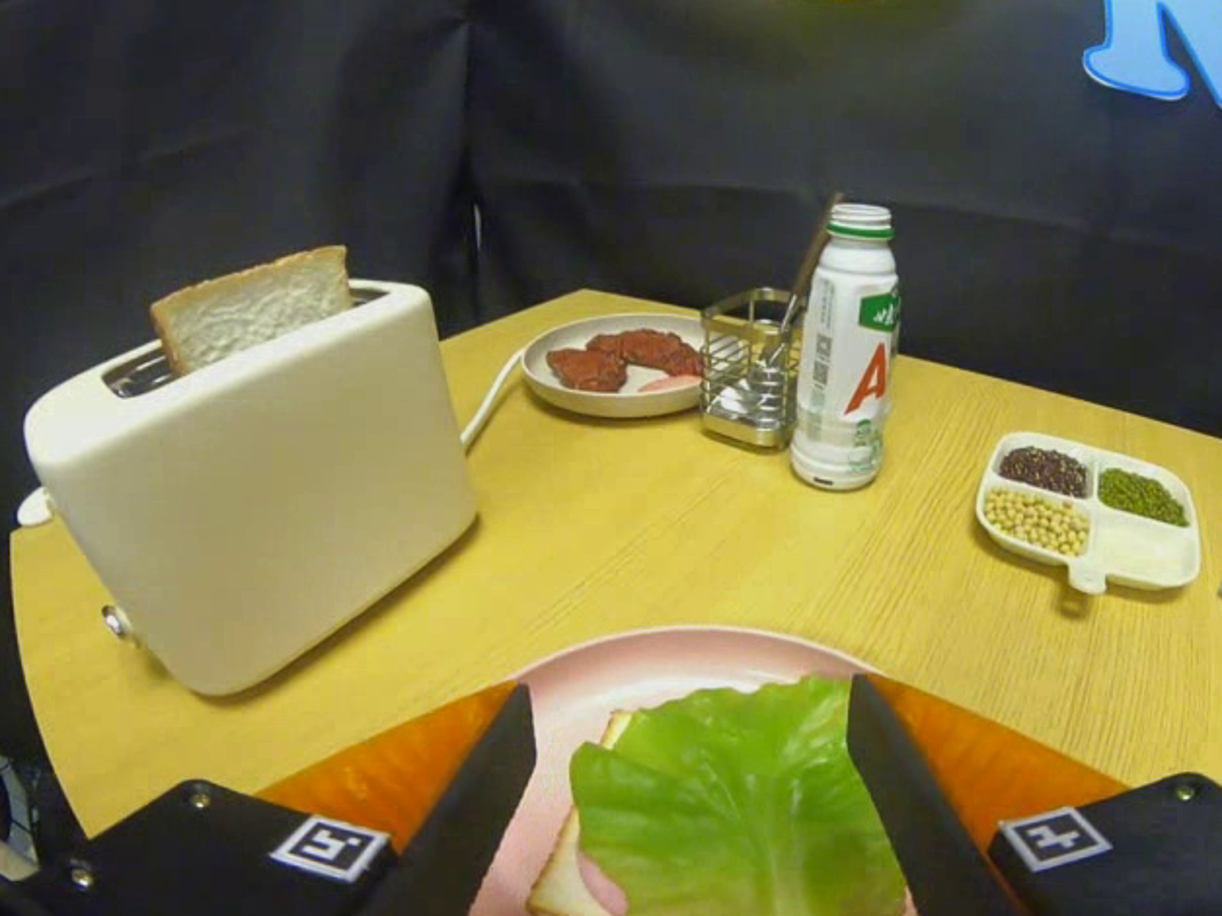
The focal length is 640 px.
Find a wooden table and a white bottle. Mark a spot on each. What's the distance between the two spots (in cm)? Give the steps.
Wooden table: pixel (642, 533), depth ~ 37.9 cm
White bottle: pixel (848, 345), depth ~ 36.7 cm
Offset in the image plane ~ 17.7 cm
Depth offset = 37.9 - 36.7 = 1.2 cm
Distance = sqrt(offset in the image plane**2 + depth offset**2) = sqrt(17.7**2 + 1.2**2) = 17.7 cm
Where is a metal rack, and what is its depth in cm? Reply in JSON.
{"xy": [751, 367], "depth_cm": 45.0}
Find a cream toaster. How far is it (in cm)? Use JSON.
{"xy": [260, 494], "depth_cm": 23.1}
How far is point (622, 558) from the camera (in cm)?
35.8
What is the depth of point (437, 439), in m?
0.323
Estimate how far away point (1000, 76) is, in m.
0.496
